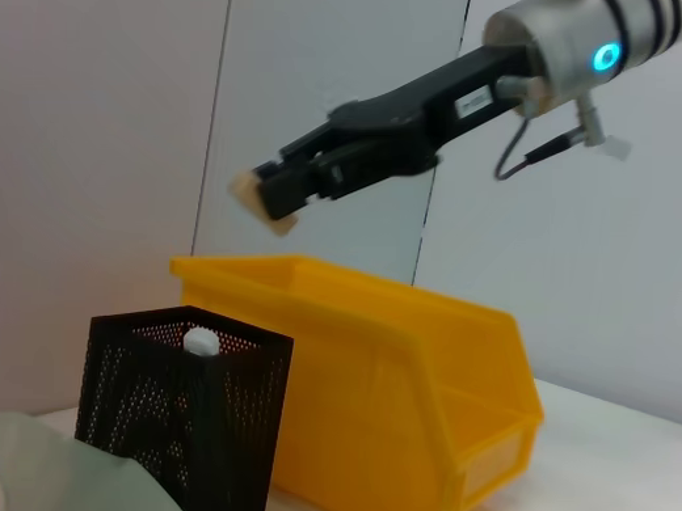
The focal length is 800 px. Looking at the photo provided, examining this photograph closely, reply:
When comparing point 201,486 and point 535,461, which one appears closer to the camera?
point 201,486

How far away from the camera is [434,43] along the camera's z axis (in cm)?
88.6

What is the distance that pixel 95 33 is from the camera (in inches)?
19.94

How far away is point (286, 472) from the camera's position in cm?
47.8

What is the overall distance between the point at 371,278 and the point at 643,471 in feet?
0.92

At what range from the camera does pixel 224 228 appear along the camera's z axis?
2.142 ft

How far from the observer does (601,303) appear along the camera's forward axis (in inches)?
34.48

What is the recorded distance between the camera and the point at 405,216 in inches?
36.49

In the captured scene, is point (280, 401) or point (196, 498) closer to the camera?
point (196, 498)

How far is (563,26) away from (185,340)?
9.29 inches

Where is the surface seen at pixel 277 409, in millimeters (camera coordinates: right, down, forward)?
(-32, 79, 406)

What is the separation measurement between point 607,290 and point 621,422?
16.1 cm

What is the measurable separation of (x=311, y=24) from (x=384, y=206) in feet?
0.81

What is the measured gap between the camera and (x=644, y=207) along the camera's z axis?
2.797ft

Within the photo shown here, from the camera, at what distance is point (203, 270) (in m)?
0.49

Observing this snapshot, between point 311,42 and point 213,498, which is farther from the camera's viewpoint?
point 311,42

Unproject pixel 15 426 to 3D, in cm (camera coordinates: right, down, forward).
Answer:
(-15.1, 7.9, 37.5)
